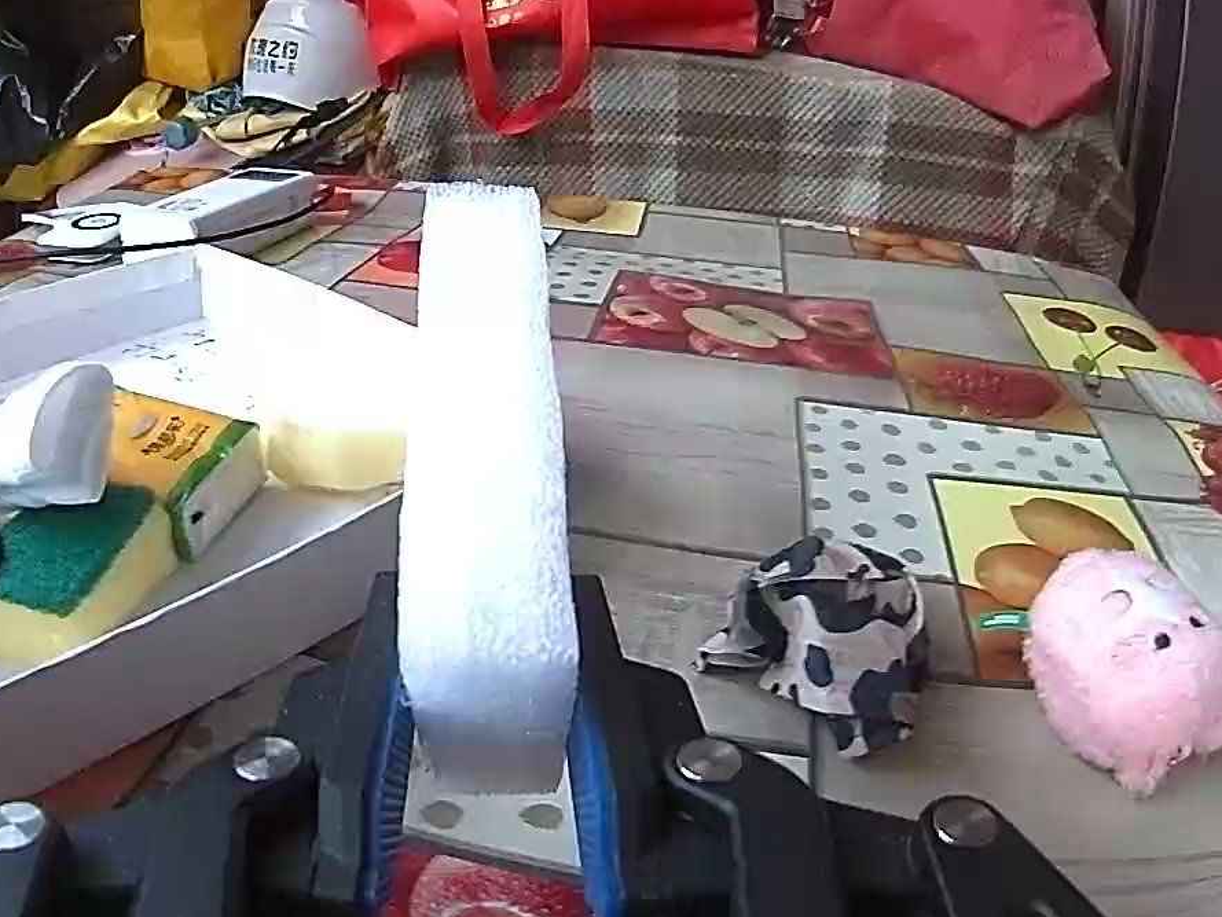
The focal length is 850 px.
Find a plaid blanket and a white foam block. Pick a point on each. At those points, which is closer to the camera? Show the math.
Plaid blanket: pixel (813, 139), depth ≈ 70.0 cm
White foam block: pixel (484, 567), depth ≈ 9.3 cm
Compare the depths: 9.3 < 70.0
Answer: white foam block
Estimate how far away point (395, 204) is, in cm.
66.9
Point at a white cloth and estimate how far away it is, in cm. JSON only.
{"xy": [33, 443], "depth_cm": 19.3}
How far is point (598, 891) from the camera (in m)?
0.071
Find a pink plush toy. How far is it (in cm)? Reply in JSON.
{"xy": [1133, 666], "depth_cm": 16.2}
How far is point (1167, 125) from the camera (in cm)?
56.4
